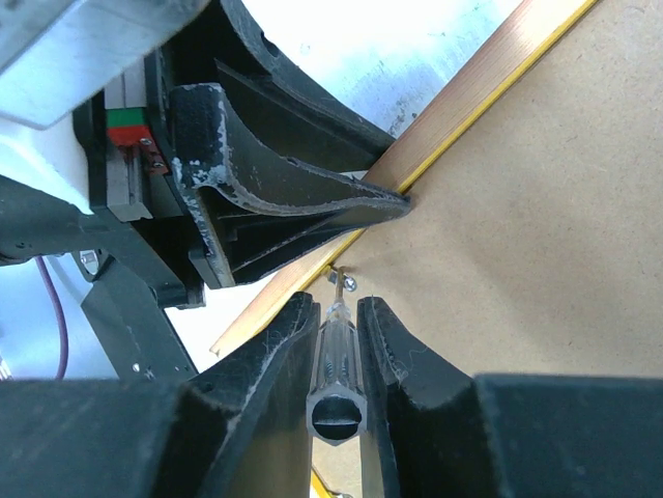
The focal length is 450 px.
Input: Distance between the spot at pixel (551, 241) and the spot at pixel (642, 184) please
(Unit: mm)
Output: 35
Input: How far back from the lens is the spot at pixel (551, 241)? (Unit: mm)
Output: 166
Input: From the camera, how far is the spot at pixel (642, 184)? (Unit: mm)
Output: 143
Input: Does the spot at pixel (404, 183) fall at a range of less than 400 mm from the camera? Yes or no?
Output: yes
